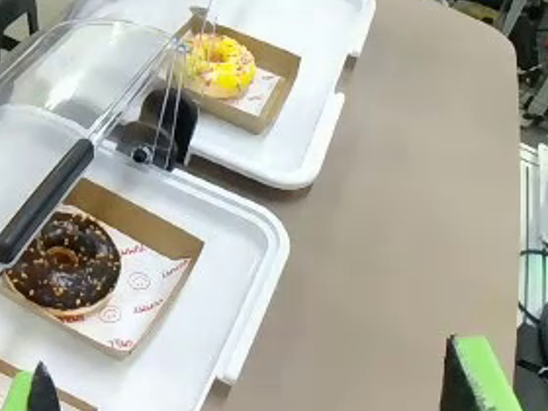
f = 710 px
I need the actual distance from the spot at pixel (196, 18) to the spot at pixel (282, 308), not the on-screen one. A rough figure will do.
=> 26 centimeters
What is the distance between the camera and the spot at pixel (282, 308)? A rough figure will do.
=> 61 centimeters
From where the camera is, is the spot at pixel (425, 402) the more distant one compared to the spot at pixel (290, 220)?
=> No
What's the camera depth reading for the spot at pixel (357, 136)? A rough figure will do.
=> 79 centimeters
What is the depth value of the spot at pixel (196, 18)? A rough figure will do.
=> 57 centimeters
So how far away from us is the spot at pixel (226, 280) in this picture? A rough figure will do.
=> 59 centimeters
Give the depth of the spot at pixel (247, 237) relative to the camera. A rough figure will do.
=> 63 centimeters
